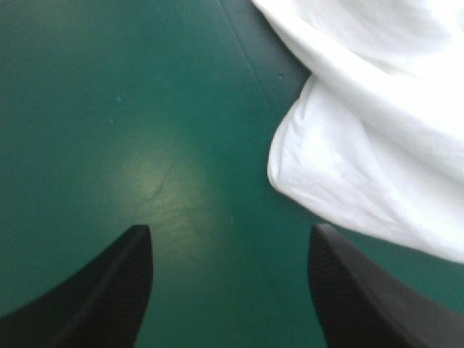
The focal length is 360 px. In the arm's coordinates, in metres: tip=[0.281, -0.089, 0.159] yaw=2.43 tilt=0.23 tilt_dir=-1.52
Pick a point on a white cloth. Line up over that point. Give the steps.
White cloth: at (367, 146)
Spot straight below the gripper: (253, 186)
Gap right in the image: about 0.054 m
Gap up in the image: about 0.024 m
Image right, in the arm's axes = (cos(yaw), sin(yaw)) = (cos(2.43), sin(2.43)) = (-0.757, 0.653)
Image up, in the arm's axes = (-sin(yaw), cos(yaw)) = (-0.653, -0.757)
Move = gap right * image right + gap up * image up = 0.054 * (-0.757, 0.653) + 0.024 * (-0.653, -0.757) = (-0.057, 0.017) m
Goal = tip + move = (0.281, -0.089) + (-0.057, 0.017) = (0.224, -0.072) m
Distance to move = sqrt((-0.057)^2 + 0.017^2) = 0.059 m
Lined up before the move (within 0.02 m)? 0.059 >= 0.02, so no
